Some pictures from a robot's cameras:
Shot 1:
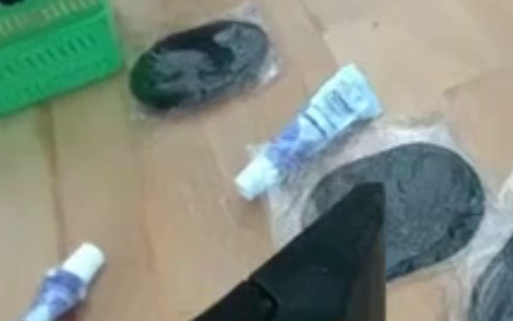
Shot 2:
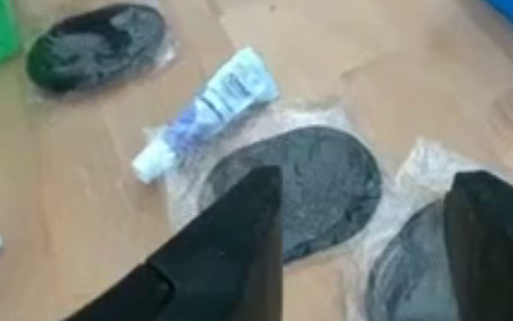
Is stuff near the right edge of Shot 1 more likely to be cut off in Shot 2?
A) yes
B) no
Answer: B)
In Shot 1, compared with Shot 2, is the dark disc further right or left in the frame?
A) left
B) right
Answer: B)
